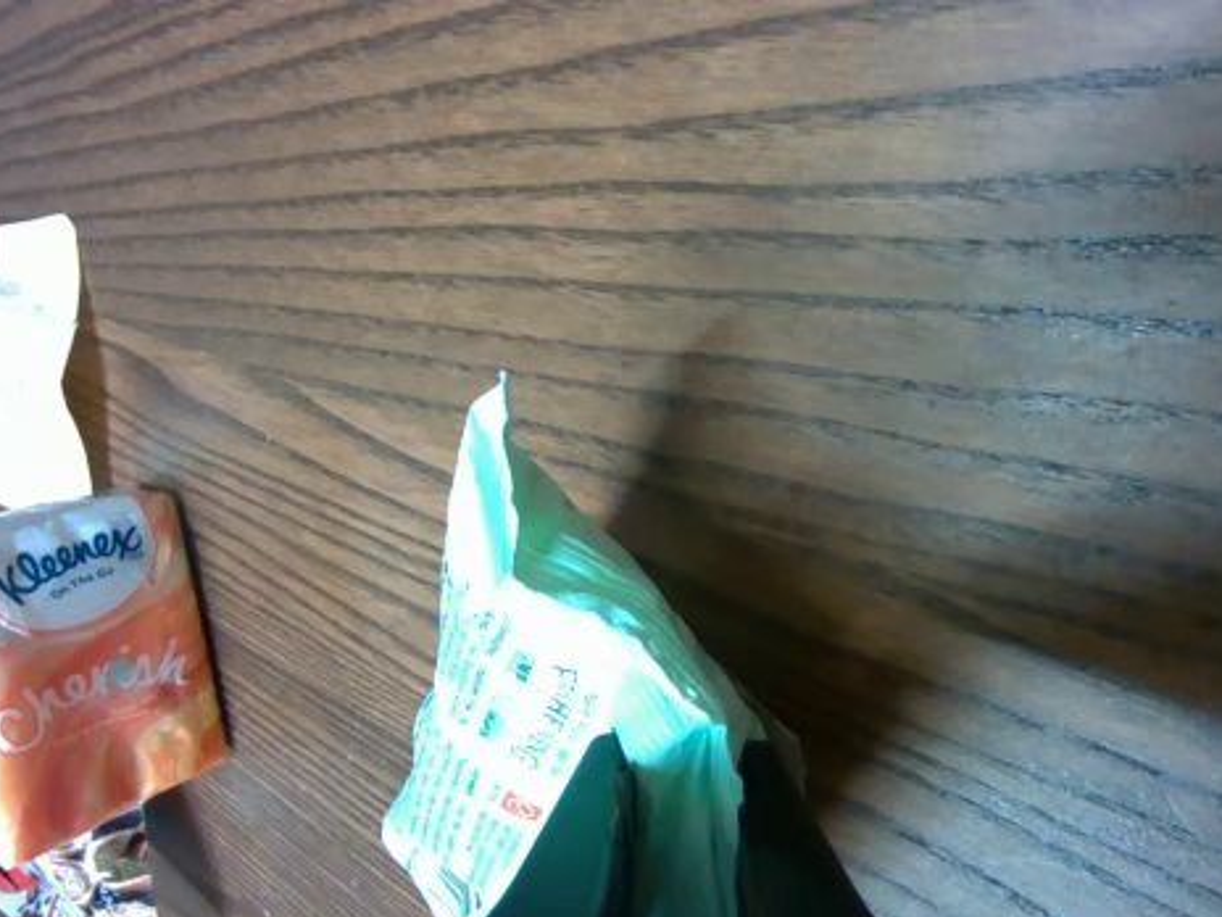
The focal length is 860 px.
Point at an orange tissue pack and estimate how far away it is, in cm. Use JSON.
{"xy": [40, 596], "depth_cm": 18.8}
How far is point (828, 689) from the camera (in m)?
0.120
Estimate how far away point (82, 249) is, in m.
0.214
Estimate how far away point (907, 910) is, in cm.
12.1
